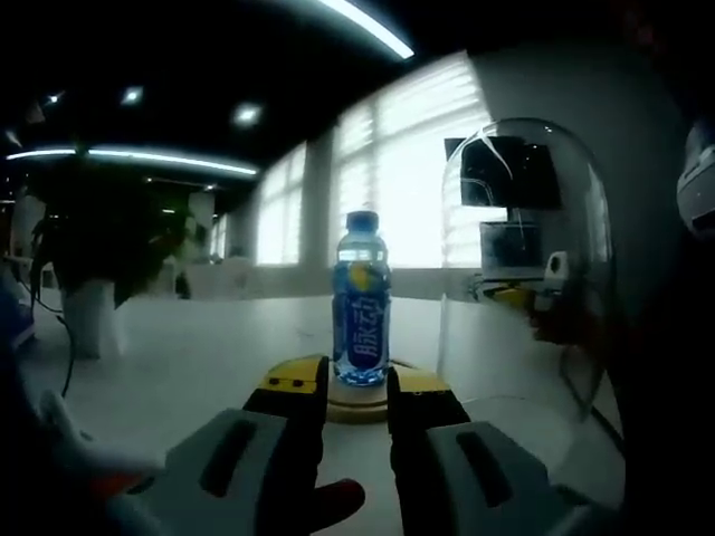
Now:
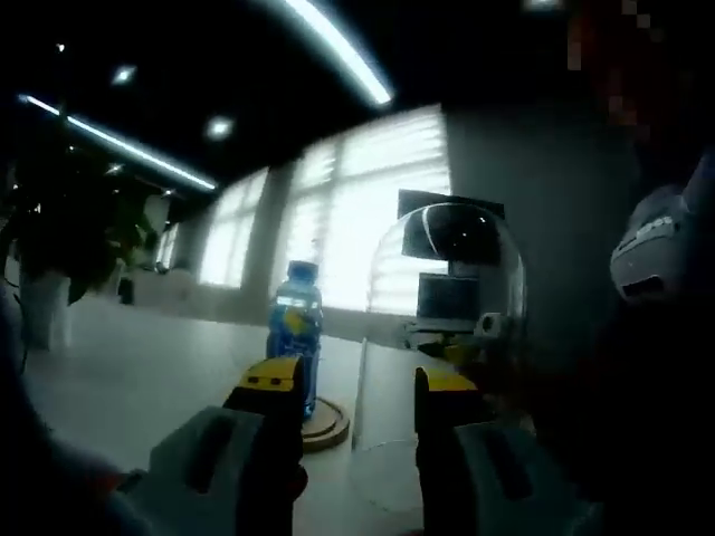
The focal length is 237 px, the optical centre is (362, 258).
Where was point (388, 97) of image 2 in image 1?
[411, 52]
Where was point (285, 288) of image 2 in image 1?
[346, 241]
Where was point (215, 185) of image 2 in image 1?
[255, 170]
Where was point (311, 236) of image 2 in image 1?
[361, 199]
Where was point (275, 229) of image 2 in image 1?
[324, 199]
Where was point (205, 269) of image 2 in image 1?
[260, 252]
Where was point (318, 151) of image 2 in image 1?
[354, 115]
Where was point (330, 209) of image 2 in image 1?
[375, 170]
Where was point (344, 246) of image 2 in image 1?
[397, 204]
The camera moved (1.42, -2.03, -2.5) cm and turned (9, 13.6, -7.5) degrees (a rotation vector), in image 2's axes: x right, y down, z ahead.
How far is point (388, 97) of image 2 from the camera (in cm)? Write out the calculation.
In image 1: (411, 52)
Lens distortion: too large to triangulate
Depth: about 183.7 cm
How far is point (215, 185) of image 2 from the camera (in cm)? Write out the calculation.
In image 1: (255, 170)
Lens distortion: too large to triangulate
Depth: about 359.0 cm
